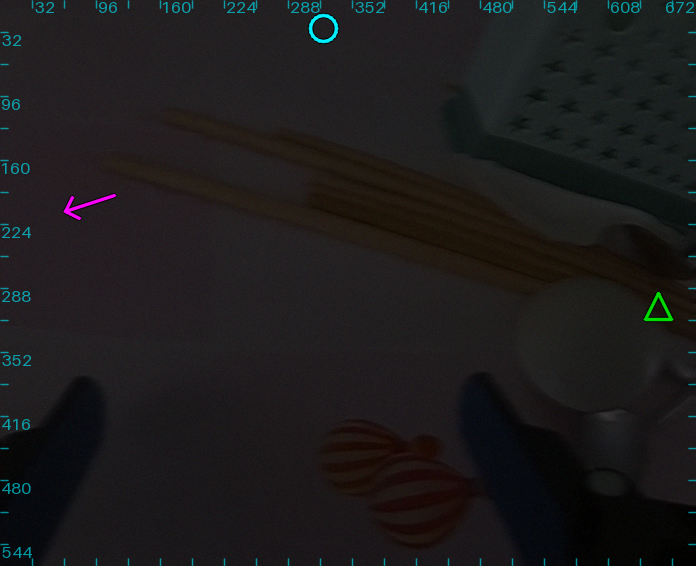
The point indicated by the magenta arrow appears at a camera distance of 15.2 cm.
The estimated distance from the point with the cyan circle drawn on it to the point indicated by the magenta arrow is 19.4 cm.
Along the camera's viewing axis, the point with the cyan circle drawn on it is 27.4 cm out.
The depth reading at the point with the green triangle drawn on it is 21.6 cm.
